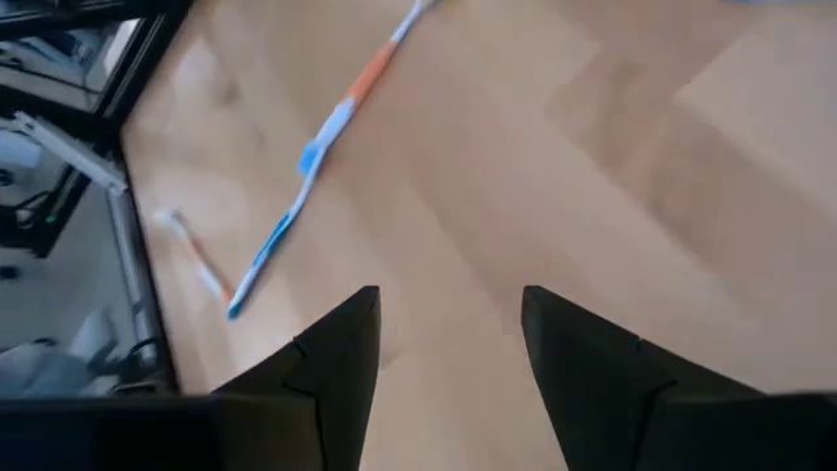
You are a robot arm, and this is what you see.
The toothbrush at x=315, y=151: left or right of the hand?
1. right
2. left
2. left
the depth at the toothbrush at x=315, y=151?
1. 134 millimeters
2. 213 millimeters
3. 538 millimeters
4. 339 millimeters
4. 339 millimeters
